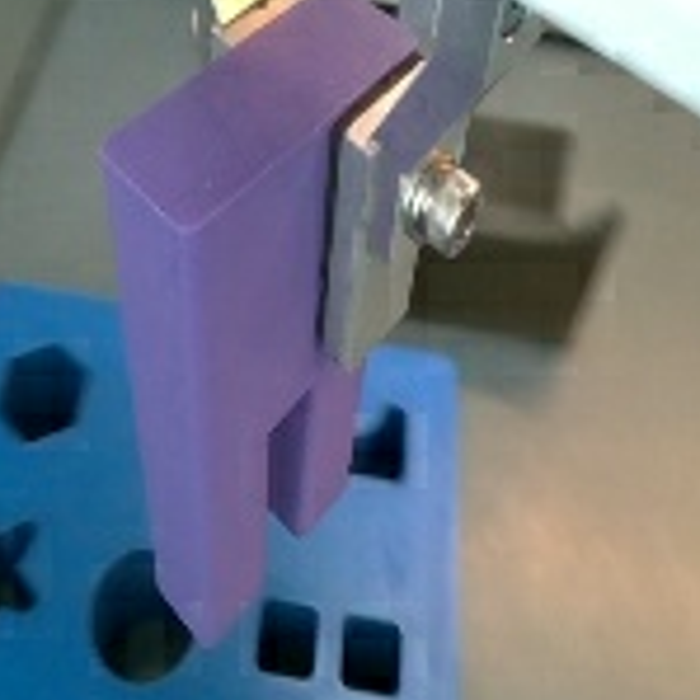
Q: For this image, determine the depth of the point at (147, 627). [cm]
A: 32.1 cm
Q: Camera-to-point at (500, 209) range? [cm]
A: 47.6 cm
Q: Need depth of the point at (420, 429) from the camera. [cm]
A: 33.4 cm
Q: Now find how far the point at (500, 209) is from the point at (199, 396). [cm]
A: 37.5 cm
Q: What is the distance between the camera and the point at (82, 49)? [cm]
A: 52.3 cm
Q: What's the depth of the point at (199, 396) in this frame? [cm]
A: 12.7 cm
Q: Quick one: depth of the point at (608, 232)? [cm]
A: 38.8 cm
